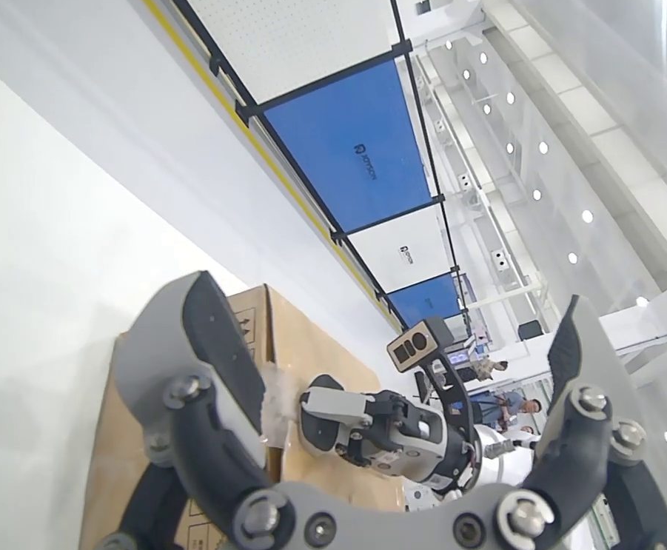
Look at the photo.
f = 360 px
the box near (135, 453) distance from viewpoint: 0.9 ft
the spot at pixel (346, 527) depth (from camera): 0.2 ft
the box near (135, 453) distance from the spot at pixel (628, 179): 20.1 ft
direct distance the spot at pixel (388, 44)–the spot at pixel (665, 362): 18.9 ft
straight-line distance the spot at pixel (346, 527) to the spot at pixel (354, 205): 10.7 ft
